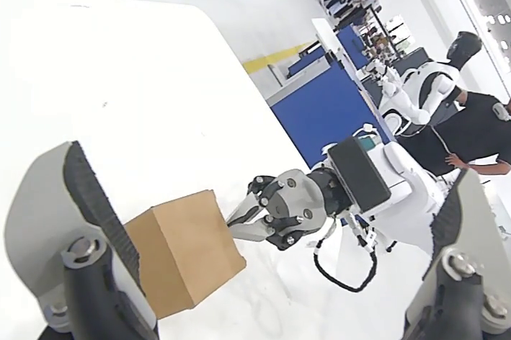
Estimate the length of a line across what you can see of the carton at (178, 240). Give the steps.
True size ≈ 8.3 cm
Opposite edges: (161, 204), (205, 298)
Apparent size = √((205 - 161)² + (298 - 204)²) = 104 px
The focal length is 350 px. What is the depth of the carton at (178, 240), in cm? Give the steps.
Depth = focal length · true size / apparent size = 350 · 8.3 / 104 = 27.9 cm
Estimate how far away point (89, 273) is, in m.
0.07
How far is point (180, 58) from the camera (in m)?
0.57
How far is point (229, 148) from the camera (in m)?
0.56
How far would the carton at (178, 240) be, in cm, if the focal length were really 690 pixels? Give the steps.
Depth = focal length · true size / apparent size = 690 · 8.3 / 104 = 55.1 cm
